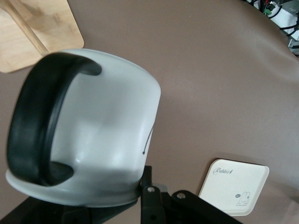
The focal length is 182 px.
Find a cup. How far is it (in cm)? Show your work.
Location: (107, 135)
Endpoints: (65, 204), (97, 51)
Size in the image = √((97 - 65)² + (204 - 51)²) = 156 px
Actual size ≈ 8.6 cm
Depth = focal length · actual size / size in the image = 182 · 8.6 / 156 = 10.0 cm
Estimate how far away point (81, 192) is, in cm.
9.6
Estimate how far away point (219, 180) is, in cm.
62.9
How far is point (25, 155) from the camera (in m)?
0.06
